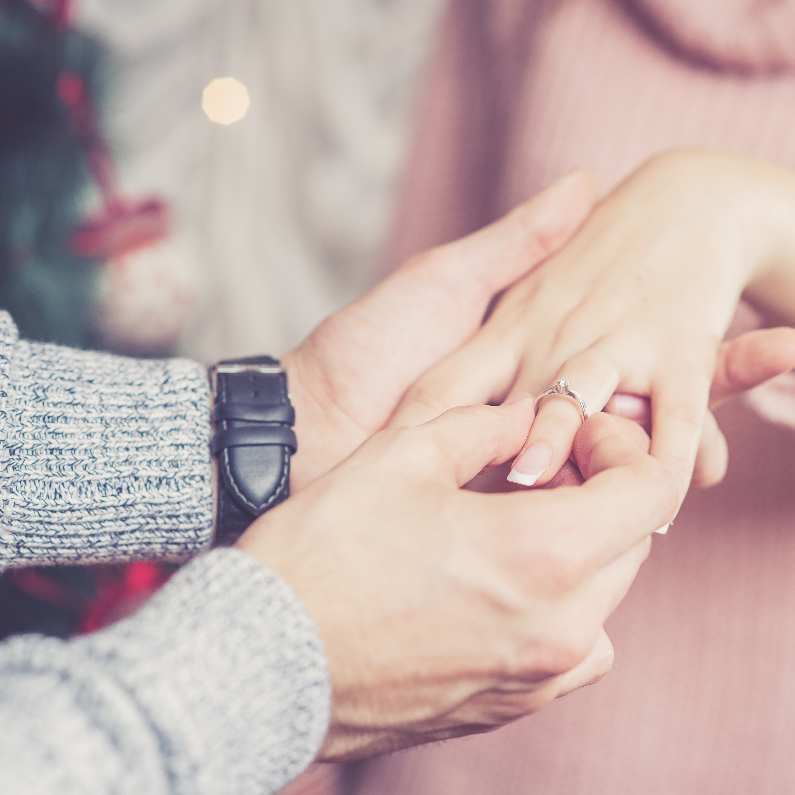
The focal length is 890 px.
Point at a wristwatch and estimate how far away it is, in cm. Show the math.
Pixel: (250, 442)
Edge pixels: (234, 542), (255, 356)
Span in pixels = sqrt((255 - 234)^2 + (542 - 356)^2) = 187 px
Actual span: about 6.3 cm
Depth = focal length * actual span / span in pixels = 890 * 6.3 / 187 = 30.0 cm
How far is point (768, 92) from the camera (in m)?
0.376
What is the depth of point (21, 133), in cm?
35.4
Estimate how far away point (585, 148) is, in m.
0.386
